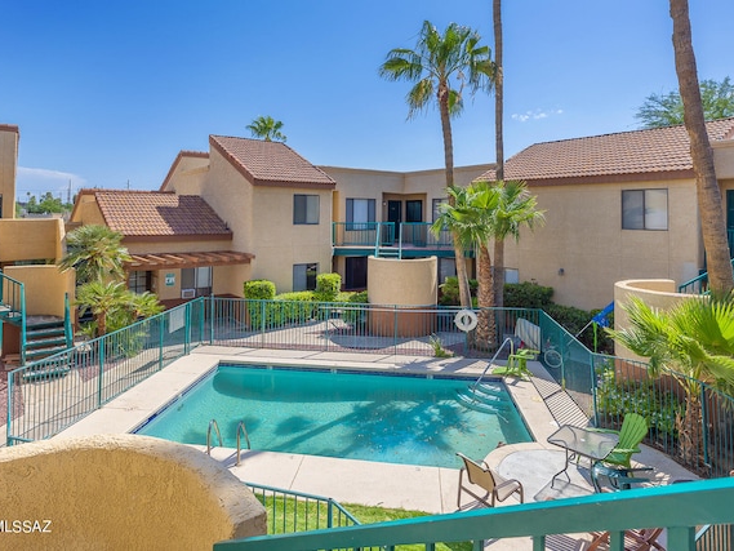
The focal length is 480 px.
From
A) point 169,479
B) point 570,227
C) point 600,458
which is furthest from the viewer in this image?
point 570,227

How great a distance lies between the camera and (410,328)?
19.6 meters

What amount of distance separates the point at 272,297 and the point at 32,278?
29.2ft

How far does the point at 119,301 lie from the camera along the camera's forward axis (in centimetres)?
1574

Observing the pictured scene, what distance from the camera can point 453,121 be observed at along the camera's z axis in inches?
783

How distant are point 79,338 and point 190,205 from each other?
8.97m

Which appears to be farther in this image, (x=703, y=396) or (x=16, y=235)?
(x=16, y=235)

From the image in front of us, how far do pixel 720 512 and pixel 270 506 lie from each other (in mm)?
7373

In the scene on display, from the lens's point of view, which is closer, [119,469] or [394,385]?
[119,469]

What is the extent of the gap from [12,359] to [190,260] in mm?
7234

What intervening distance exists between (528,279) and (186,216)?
16.2 meters

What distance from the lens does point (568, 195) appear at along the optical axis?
65.1 ft

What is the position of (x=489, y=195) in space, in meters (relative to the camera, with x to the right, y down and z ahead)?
(4.11, -2.69, 16.17)

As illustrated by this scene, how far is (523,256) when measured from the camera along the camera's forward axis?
21.6 metres

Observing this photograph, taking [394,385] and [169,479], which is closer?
[169,479]

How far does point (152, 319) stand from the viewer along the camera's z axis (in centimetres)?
1483

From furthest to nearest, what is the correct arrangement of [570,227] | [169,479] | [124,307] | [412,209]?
[412,209] → [570,227] → [124,307] → [169,479]

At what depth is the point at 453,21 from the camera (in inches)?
747

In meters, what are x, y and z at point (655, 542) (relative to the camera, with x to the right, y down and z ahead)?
(3.22, 2.98, 5.43)

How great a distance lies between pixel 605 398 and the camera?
36.3 ft

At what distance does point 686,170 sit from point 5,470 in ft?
62.7

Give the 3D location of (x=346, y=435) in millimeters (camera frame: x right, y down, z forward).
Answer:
(-503, 3840, 11459)

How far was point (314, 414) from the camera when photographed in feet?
42.1
